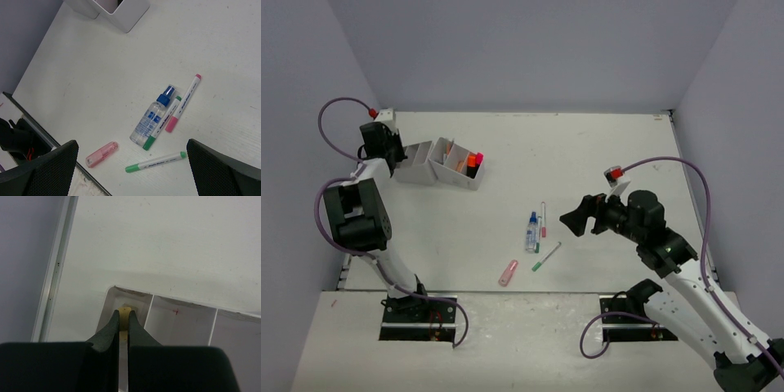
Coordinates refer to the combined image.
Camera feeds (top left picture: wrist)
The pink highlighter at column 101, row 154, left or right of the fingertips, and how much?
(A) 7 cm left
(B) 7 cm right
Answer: A
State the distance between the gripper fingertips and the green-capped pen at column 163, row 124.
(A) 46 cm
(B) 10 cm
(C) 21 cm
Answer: C
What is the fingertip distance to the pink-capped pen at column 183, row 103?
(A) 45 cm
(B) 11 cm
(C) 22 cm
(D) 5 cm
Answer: C
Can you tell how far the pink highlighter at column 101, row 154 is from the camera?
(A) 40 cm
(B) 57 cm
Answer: A
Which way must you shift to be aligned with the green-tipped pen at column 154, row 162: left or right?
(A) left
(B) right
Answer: B
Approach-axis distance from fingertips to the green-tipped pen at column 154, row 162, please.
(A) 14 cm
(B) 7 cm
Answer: B
